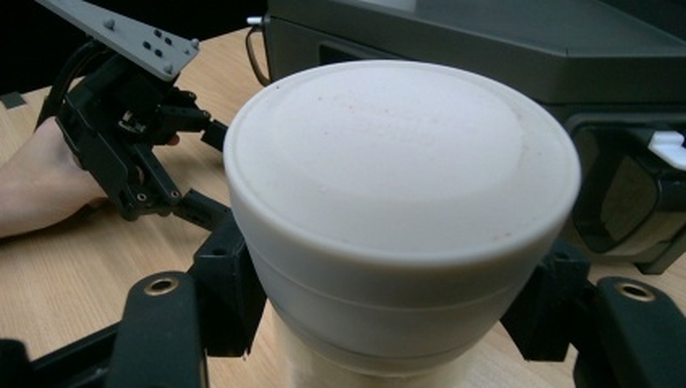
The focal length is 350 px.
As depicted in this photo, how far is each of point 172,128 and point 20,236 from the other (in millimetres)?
132

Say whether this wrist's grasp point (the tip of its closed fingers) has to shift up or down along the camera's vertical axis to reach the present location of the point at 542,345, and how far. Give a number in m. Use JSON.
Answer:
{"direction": "down", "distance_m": 0.025}

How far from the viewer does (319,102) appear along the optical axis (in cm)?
6.4

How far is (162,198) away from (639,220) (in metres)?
0.24

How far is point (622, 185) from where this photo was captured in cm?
14.9

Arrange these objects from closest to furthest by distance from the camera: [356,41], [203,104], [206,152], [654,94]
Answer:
1. [654,94]
2. [356,41]
3. [206,152]
4. [203,104]

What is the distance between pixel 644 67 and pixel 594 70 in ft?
0.06

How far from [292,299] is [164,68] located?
0.18m

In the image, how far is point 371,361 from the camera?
0.06 meters

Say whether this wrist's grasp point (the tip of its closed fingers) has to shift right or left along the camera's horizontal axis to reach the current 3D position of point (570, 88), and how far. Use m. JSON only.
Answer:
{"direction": "right", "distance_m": 0.076}

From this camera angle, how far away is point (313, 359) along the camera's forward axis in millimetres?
70

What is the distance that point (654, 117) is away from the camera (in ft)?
0.44

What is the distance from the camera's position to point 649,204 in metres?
0.14

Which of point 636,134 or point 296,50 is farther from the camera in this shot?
point 296,50

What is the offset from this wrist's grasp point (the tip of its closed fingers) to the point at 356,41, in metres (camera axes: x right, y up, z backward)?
(-0.001, 0.089, -0.078)

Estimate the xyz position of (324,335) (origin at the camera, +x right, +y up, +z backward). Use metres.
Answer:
(-0.003, -0.024, -0.060)

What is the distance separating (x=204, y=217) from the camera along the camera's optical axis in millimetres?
227

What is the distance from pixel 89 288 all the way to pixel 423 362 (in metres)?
0.24

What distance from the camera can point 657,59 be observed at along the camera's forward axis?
0.12 metres

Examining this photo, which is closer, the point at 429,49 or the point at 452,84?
the point at 452,84

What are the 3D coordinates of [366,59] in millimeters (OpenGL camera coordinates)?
(13, 71, -185)

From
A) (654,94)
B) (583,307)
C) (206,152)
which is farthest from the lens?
(206,152)

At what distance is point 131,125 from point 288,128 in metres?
0.20

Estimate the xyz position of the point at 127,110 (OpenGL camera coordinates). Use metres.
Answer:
(-0.131, 0.050, -0.212)

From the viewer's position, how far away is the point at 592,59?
12.2 centimetres

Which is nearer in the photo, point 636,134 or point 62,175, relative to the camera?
point 636,134

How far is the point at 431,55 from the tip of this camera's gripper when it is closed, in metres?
0.09
